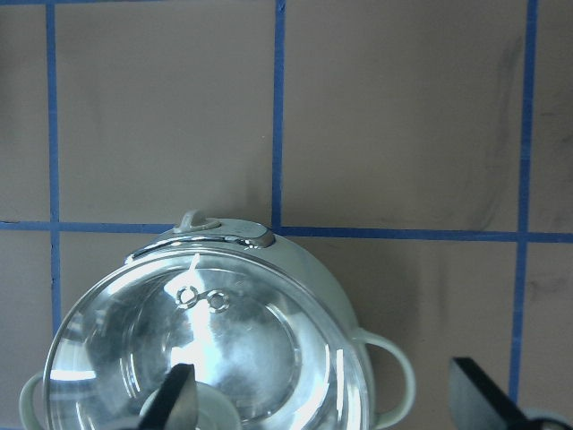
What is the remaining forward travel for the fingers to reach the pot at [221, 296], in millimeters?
224 millimeters
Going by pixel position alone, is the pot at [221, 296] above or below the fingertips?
above
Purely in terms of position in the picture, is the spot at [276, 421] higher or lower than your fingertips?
lower
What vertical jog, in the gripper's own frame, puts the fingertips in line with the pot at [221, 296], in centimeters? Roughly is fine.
down 4 centimeters
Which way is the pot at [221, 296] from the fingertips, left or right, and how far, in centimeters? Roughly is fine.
left 8 centimeters
